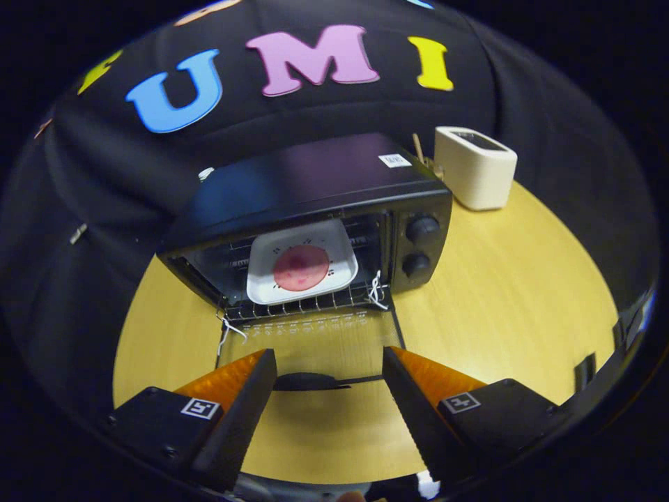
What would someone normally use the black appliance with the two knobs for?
Toasting, baking or heating food
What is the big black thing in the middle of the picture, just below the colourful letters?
A toaster oven
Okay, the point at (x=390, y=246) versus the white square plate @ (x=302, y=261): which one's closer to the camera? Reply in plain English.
From the camera's viewpoint, the closer of the point at (x=390, y=246) and the white square plate @ (x=302, y=261) is the point at (x=390, y=246).
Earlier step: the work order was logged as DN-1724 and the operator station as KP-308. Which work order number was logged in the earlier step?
The work order was logged as DN-1724.
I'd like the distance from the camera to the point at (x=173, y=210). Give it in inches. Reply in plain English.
From where the picture was taken, the point at (x=173, y=210) is about 28.2 inches away.
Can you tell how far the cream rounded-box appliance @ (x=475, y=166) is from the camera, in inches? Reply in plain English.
The cream rounded-box appliance @ (x=475, y=166) appears at a camera distance of 14.5 inches.
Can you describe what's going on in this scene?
A black toaster oven sits on a light wooden table with its door open, and a white square dish holding something round and pinkish-red is inside. A gripper with black and orange fingers reaches in from the bottom of the view. Behind the oven is a dark cloth with colourful letters on it, and a cream-coloured box stands to the right.
